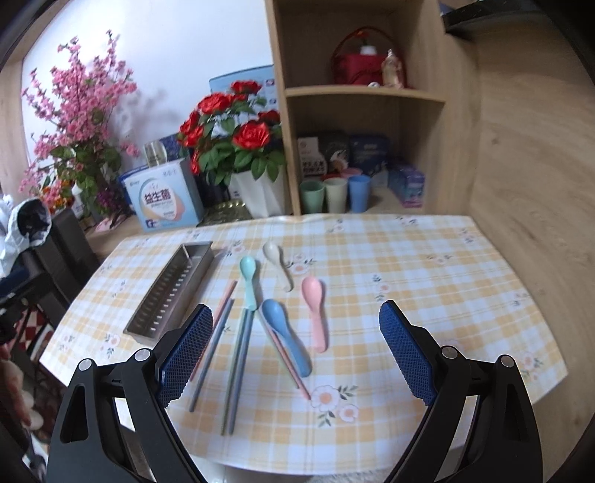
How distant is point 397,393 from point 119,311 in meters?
0.58

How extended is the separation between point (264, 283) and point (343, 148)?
0.53 metres

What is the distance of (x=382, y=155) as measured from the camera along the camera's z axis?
2.547 ft

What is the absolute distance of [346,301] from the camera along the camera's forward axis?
15.46 inches

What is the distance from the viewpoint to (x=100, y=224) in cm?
94.9

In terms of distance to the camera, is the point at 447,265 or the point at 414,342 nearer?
the point at 414,342

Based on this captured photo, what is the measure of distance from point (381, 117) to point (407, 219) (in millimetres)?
453

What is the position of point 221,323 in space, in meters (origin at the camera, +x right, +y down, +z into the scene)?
(-0.127, 0.135, 0.376)

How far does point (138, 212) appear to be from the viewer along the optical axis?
0.75 metres

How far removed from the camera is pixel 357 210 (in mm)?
695

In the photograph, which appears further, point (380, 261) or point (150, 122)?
point (150, 122)

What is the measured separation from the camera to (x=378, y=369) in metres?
0.28

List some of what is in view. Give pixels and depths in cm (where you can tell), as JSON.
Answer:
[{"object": "long perforated steel tray", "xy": [171, 288], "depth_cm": 47.0}, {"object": "wooden shelf", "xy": [356, 92]}]

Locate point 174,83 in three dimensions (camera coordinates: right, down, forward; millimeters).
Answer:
(-516, -707, 705)

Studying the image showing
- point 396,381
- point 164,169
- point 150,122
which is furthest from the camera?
point 150,122

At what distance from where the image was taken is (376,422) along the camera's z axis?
0.701 feet

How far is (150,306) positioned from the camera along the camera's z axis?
1.312ft

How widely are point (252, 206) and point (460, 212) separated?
2.115ft
